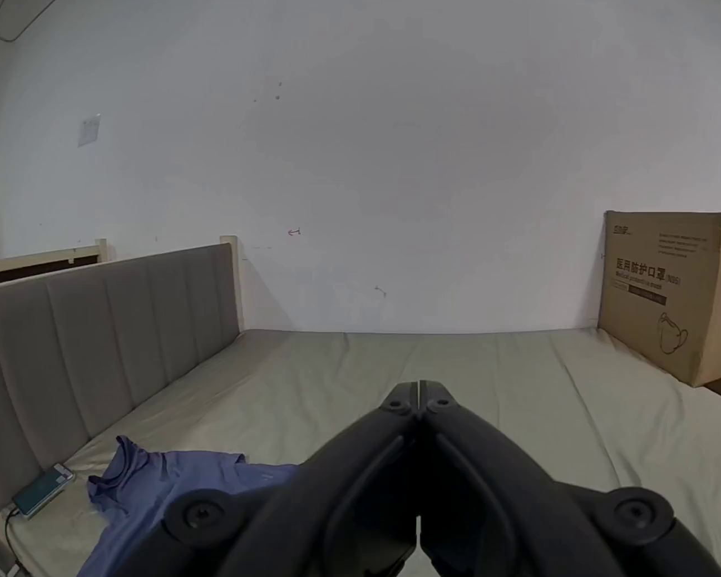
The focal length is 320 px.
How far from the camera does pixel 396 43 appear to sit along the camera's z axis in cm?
97.1

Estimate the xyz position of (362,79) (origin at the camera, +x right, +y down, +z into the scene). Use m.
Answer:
(-0.020, -0.782, 1.023)

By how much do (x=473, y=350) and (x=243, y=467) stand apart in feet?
2.506

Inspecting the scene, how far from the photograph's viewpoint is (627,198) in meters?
0.938

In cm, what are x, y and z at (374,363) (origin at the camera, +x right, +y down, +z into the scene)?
(3.7, 22.5, 94.1)

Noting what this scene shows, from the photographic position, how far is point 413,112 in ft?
3.358

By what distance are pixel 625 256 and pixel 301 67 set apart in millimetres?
1457

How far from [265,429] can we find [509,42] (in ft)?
4.975

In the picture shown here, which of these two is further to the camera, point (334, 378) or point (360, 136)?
point (360, 136)

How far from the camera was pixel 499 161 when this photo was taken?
3.325 feet

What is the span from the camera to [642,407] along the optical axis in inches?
20.14

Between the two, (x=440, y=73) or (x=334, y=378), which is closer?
(x=334, y=378)

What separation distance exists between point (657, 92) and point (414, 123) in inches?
47.05

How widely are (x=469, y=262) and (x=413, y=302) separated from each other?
0.831 feet

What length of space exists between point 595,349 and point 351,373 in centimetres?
81.8

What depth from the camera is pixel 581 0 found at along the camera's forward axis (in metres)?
0.762

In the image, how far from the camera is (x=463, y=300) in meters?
1.137

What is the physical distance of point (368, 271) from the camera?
45.93 inches

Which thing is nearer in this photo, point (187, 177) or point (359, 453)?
point (359, 453)

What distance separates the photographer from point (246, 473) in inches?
19.17

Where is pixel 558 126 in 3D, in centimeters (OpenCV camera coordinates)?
(74.7, -62.2, 94.2)
